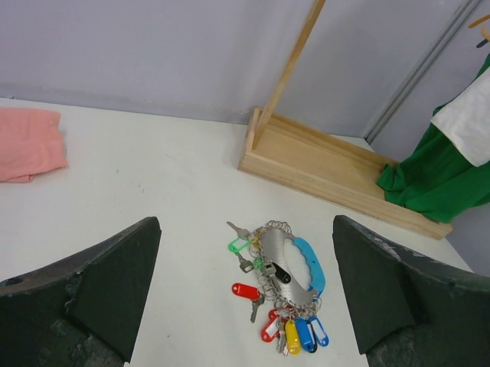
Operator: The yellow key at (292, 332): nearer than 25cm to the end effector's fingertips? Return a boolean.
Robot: False
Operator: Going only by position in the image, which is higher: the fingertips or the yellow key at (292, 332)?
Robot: The fingertips
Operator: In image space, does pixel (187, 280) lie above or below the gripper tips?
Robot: Below
